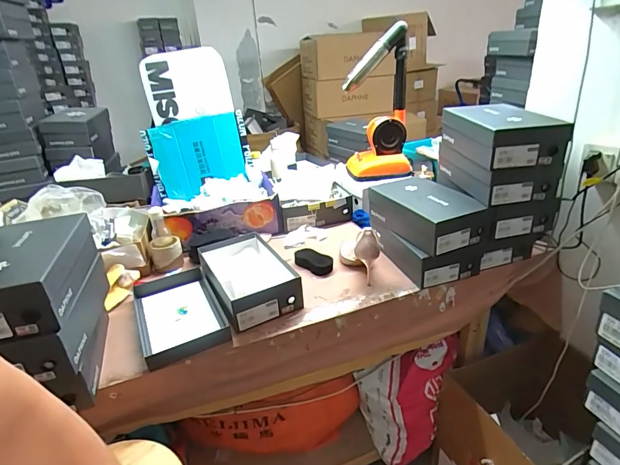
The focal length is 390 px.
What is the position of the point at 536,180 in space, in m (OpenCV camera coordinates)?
(0.539, -0.123, 0.928)

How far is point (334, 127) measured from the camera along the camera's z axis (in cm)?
187.6

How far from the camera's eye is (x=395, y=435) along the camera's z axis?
1186mm

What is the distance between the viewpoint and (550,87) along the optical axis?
1.138 metres

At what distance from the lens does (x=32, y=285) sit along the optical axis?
600mm

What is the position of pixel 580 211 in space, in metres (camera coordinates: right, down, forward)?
(0.709, -0.056, 1.024)

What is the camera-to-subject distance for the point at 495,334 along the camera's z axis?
1.255 metres

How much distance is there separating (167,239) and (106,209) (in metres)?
0.253

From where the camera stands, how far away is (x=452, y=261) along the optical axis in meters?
0.984

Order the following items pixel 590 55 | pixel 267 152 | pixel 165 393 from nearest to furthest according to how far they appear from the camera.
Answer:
pixel 165 393
pixel 590 55
pixel 267 152

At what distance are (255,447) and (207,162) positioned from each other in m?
0.904

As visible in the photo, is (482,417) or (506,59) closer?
(482,417)

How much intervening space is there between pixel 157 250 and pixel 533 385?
123.9 centimetres

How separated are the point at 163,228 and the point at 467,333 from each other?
936 mm

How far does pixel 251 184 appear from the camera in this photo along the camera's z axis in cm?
137.6

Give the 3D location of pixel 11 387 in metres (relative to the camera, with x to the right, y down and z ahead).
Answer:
(-0.239, 0.124, 0.312)

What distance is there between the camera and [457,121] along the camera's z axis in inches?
41.18

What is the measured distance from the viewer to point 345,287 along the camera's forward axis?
1023mm

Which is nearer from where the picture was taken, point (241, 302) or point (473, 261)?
point (241, 302)

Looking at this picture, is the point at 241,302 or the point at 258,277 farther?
the point at 258,277

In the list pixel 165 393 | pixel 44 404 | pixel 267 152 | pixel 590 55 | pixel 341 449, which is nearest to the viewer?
pixel 44 404

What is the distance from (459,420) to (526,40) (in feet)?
4.924

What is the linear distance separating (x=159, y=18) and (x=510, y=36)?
199.2 cm
